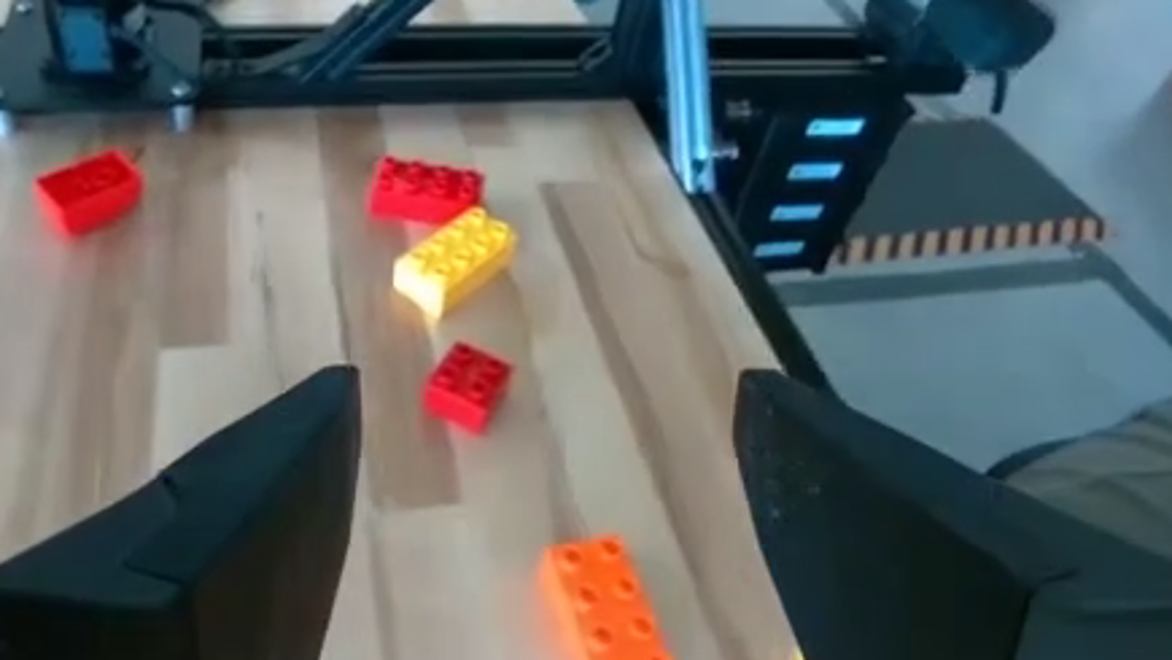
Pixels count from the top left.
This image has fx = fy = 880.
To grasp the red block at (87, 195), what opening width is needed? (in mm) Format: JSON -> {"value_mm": 38}
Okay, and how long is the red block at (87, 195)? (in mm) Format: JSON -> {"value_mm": 53}
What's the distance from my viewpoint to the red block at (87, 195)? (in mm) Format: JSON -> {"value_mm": 472}
